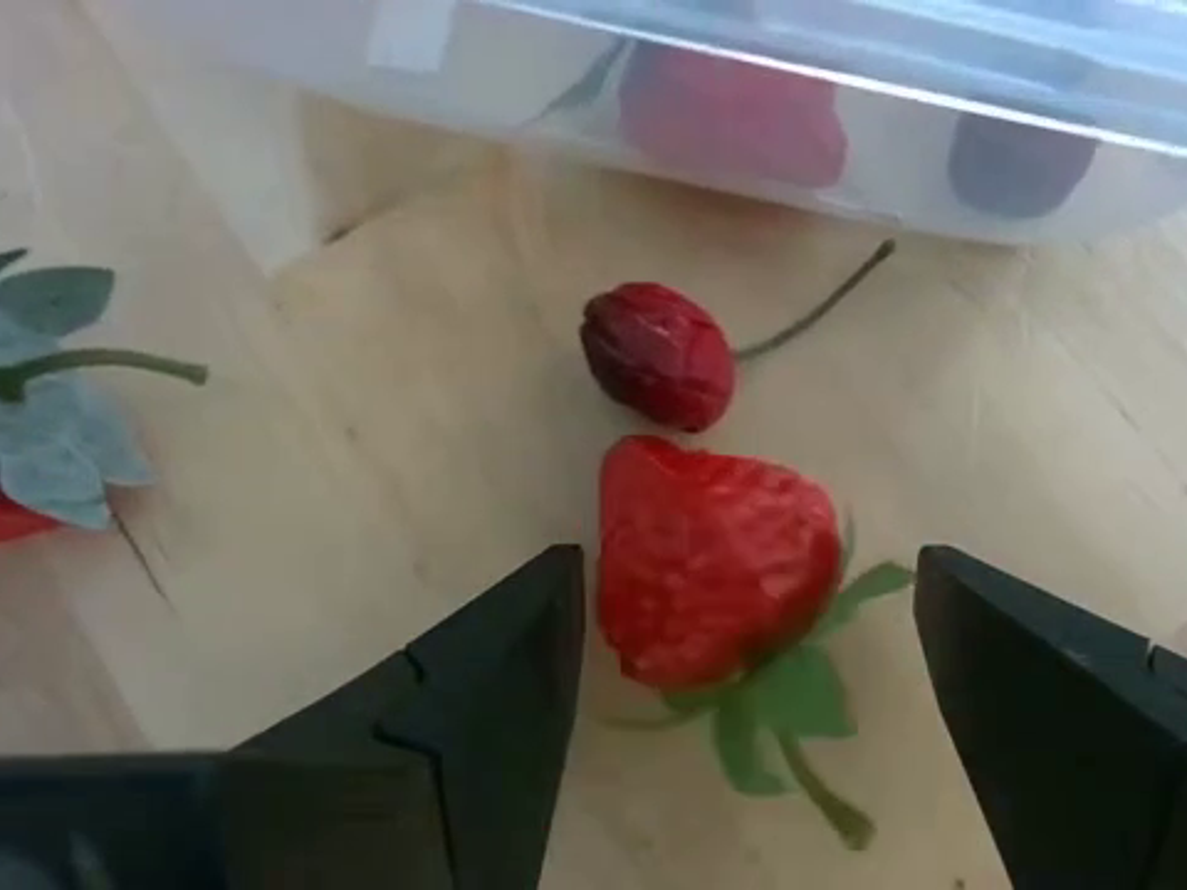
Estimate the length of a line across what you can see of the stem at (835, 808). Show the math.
Real size ≈ 1.8 cm
Opposite edges: (779, 748), (868, 844)
Apparent size = √((868 − 779)² + (844 − 748)²) = 131 px
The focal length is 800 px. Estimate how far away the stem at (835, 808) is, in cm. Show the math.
Distance = focal length × real size / apparent size = 800 × 1.8 / 131 = 11.0 cm
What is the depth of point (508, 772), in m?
0.071
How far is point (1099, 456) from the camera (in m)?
0.123
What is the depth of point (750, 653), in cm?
10.2
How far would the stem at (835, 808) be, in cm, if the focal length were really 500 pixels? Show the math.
Distance = focal length × real size / apparent size = 500 × 1.8 / 131 = 6.9 cm
